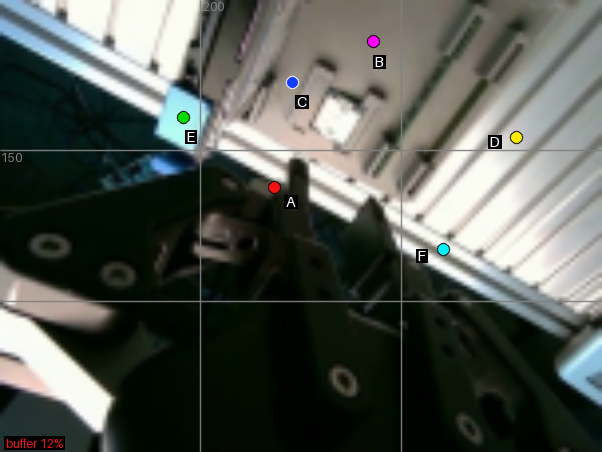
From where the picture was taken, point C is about 30.3 cm away.
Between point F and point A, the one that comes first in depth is point A.
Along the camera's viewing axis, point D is 32.0 cm out.
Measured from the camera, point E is 17.0 cm away.
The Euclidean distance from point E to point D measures 28.5 cm.
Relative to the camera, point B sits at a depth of 28.3 cm.
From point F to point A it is 30.5 cm.
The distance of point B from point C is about 7.0 cm.
